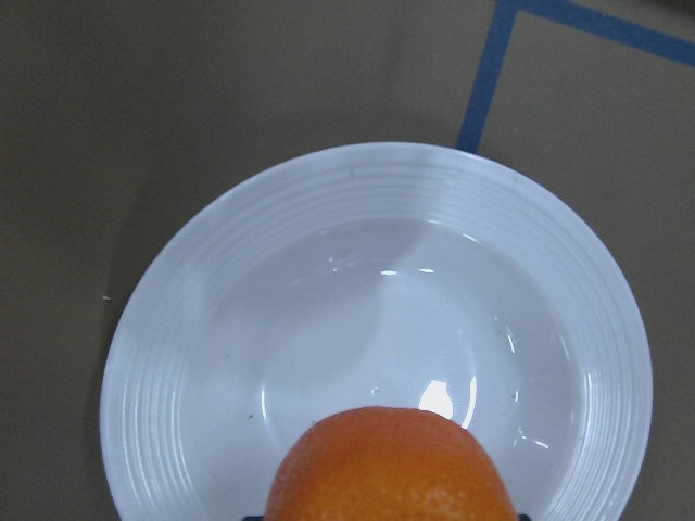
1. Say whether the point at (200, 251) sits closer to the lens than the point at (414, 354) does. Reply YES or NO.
YES
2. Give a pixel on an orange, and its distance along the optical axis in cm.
(391, 470), 14.0 centimeters
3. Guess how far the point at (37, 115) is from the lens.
20.8 centimeters
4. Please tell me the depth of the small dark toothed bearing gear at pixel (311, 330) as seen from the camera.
Not in view
